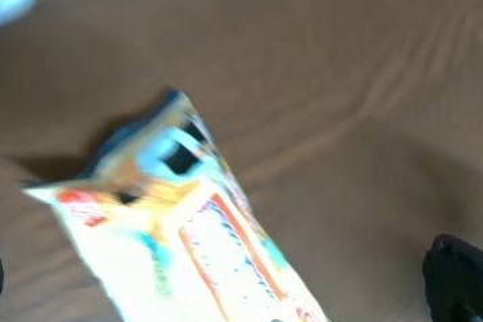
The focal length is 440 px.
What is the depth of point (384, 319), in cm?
35.5
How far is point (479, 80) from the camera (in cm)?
51.8
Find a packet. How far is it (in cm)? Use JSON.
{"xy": [203, 287], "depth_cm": 25.8}
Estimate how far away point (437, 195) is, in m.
0.426
